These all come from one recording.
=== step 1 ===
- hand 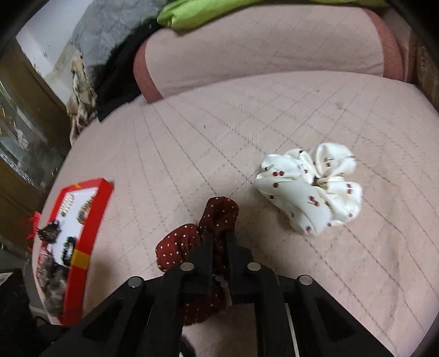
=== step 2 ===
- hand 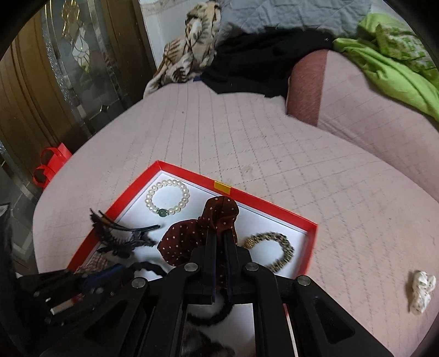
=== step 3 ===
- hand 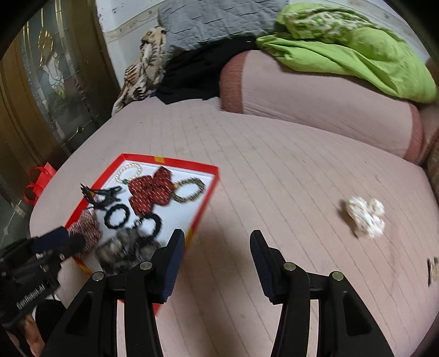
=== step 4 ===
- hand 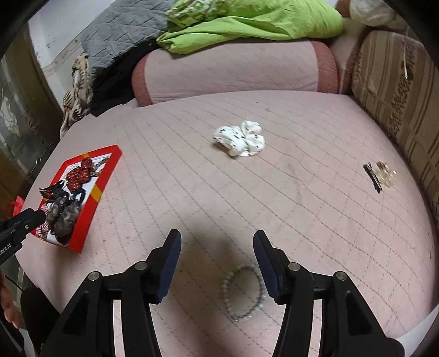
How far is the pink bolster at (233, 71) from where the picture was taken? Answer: Looks like 44.9 centimeters.
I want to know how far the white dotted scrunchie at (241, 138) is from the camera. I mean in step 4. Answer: I'd estimate 26.7 centimeters.
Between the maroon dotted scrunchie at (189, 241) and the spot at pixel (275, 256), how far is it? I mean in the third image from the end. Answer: Roughly 10.7 centimeters.
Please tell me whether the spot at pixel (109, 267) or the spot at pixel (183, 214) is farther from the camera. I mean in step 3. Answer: The spot at pixel (183, 214) is farther.
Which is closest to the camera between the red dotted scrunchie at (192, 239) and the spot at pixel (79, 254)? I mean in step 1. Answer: Looks like the red dotted scrunchie at (192, 239).
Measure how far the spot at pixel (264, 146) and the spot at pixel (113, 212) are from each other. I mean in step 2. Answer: The distance is about 28.7 centimeters.
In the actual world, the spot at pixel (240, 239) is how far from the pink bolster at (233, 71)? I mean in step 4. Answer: Straight line: 50.9 centimeters.
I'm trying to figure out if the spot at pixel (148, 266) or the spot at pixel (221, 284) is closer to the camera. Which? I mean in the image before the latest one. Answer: Should be the spot at pixel (148, 266).
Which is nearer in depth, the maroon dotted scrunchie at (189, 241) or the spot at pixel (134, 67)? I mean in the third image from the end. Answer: It's the maroon dotted scrunchie at (189, 241).
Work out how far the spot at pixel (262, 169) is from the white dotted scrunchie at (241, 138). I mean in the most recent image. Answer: Best guess: 6.2 centimeters.
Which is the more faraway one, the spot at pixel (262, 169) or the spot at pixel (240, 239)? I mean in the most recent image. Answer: That would be the spot at pixel (262, 169).
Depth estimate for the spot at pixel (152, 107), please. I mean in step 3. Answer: Estimated at 58.6 centimeters.
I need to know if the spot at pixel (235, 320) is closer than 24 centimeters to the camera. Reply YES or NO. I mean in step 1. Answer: YES
